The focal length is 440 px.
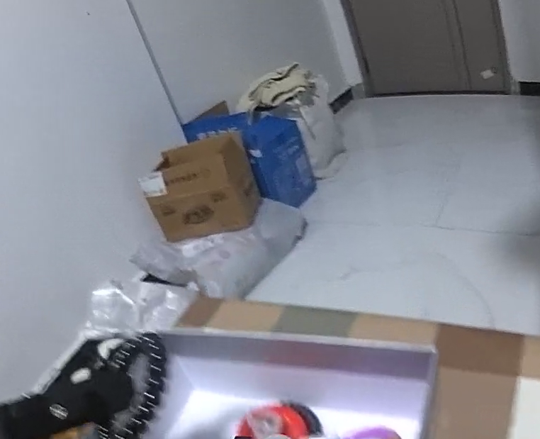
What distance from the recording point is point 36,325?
0.95 meters

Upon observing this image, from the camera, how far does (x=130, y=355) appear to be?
7.00 inches

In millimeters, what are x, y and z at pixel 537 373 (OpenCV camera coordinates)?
(167, 85, 222)

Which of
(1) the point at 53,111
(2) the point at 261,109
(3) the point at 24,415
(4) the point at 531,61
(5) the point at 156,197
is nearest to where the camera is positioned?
(3) the point at 24,415

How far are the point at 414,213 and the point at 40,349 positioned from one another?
1.08m

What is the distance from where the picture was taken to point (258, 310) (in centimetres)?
36.4

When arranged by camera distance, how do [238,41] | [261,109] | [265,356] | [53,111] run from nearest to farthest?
[265,356]
[53,111]
[261,109]
[238,41]

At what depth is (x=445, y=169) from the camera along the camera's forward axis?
143.0cm

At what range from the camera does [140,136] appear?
4.074ft

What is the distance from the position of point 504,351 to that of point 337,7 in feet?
7.88

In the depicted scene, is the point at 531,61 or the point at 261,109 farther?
the point at 531,61

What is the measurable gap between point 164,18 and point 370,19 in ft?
4.46

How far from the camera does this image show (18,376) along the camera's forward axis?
0.89m

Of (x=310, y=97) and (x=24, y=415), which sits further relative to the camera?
(x=310, y=97)

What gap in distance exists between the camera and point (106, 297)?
1.05 meters

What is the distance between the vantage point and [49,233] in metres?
1.00

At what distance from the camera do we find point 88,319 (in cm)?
107.3

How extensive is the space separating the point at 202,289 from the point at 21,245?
1.562 ft

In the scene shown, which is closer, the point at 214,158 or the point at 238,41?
the point at 214,158

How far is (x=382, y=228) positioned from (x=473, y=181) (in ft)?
1.28

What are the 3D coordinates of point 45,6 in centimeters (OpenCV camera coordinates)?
(-57.5, -60.6, 95.5)

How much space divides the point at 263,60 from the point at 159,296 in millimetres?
1147

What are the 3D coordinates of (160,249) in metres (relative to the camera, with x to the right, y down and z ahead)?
(-0.305, 0.076, 1.198)
